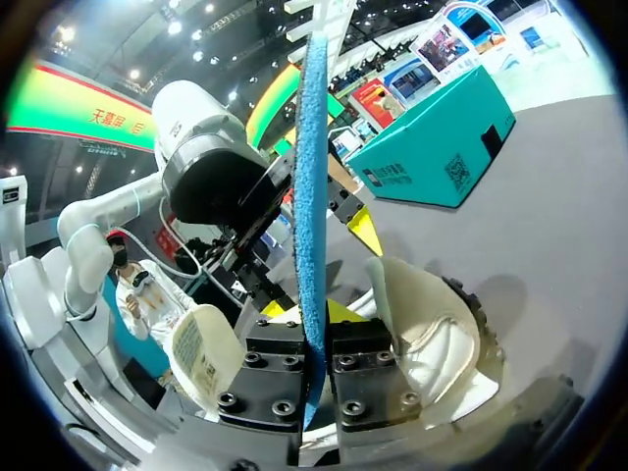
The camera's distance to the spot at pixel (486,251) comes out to 16.3 centimeters.
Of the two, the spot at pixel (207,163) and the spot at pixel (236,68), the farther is the spot at pixel (236,68).
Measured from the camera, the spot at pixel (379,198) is 57.7 centimeters away.
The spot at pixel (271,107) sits 627.8 centimeters from the camera.
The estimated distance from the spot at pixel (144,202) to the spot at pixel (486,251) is 74.9 centimeters.
